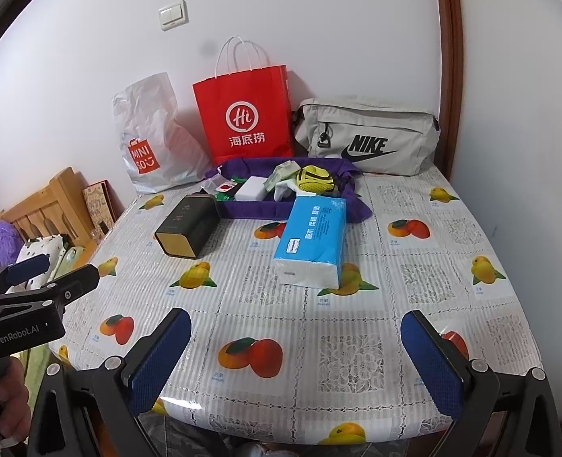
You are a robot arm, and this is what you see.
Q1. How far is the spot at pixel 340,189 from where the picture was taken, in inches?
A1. 19.3 in

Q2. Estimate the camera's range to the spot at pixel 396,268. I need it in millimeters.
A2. 353 mm

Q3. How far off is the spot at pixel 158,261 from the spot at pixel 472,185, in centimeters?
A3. 84.2 cm

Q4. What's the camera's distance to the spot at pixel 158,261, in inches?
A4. 17.5 in

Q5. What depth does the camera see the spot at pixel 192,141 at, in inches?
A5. 24.8 in

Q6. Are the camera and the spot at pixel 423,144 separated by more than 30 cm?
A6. yes

